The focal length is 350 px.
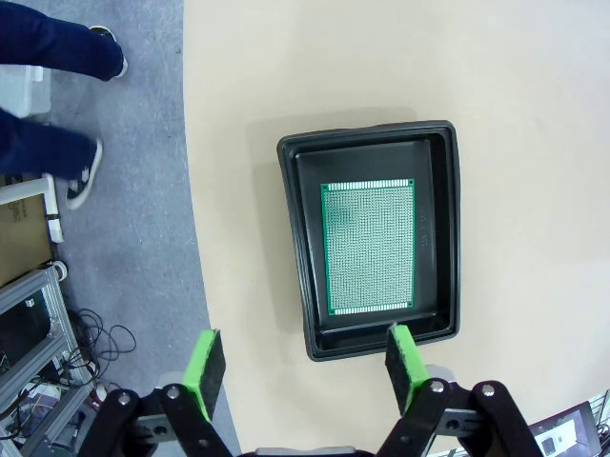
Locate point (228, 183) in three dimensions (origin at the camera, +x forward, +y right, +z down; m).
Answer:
(0.278, -0.064, -0.041)

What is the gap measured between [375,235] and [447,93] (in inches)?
5.52

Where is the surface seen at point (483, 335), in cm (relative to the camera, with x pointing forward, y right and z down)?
(32.2, 19.0, 10.9)

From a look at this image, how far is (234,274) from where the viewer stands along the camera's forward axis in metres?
0.298

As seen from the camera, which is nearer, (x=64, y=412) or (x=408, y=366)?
(x=408, y=366)

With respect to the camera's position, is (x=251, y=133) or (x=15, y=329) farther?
(x=15, y=329)

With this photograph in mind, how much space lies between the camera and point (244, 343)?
1.037 ft

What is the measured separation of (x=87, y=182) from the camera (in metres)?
1.094

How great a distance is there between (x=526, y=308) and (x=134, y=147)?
1196 mm

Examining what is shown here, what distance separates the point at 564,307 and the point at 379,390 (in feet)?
0.797

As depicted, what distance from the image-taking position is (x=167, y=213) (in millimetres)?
1144

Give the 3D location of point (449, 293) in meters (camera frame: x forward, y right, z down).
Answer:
(0.282, 0.127, 0.053)

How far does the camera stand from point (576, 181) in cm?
28.2

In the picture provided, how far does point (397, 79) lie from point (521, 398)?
414 mm

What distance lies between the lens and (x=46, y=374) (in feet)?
3.656

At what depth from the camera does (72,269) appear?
1189mm

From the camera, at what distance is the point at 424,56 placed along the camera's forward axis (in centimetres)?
25.4

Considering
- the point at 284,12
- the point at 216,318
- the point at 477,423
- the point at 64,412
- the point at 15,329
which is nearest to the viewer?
the point at 477,423

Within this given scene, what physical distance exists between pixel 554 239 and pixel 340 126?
0.255 metres

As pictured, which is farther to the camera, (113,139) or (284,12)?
(113,139)

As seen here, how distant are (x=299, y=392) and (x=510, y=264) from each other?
0.253 meters

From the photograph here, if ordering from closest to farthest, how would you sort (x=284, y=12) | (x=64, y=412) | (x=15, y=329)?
(x=284, y=12)
(x=15, y=329)
(x=64, y=412)

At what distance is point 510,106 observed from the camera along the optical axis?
0.868ft
